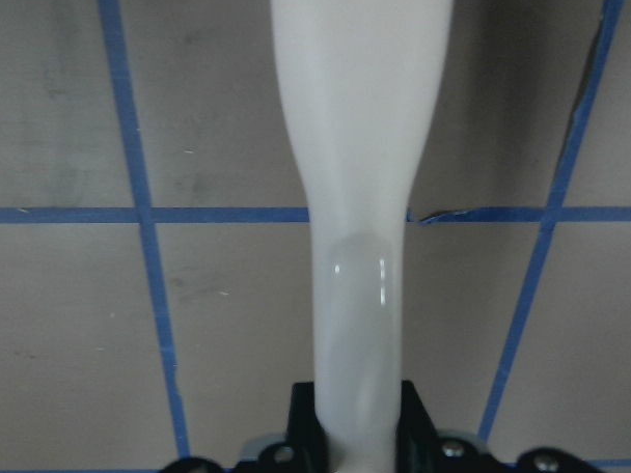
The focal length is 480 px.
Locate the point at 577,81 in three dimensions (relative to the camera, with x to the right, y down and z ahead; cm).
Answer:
(13.0, -7.7, 23.9)

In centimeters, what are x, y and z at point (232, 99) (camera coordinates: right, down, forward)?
(-4.2, -6.9, 24.3)

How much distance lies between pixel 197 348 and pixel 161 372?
36 millimetres

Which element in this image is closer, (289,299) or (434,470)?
(434,470)

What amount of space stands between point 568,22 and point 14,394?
415 mm

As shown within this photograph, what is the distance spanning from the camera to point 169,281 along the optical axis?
0.30 metres

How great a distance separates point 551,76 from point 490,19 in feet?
0.14

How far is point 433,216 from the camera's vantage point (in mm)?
280

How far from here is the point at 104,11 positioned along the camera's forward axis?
0.22 metres

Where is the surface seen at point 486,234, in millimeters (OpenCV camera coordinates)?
(102, -1, 287)

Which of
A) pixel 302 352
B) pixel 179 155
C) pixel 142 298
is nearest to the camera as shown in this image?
pixel 179 155

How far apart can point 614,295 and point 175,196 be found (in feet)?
0.93

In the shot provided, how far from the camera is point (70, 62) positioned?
0.23m

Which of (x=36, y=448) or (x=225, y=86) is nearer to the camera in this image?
(x=225, y=86)

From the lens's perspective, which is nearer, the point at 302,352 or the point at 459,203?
the point at 459,203

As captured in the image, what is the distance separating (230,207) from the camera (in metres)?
0.27

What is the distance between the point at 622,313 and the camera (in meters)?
0.32

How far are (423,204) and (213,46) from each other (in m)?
0.14

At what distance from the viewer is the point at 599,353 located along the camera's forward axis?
0.34 metres

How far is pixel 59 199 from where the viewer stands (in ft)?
0.88

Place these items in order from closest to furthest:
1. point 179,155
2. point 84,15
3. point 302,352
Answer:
point 84,15 < point 179,155 < point 302,352

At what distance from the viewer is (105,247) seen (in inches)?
11.20

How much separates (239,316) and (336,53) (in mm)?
233
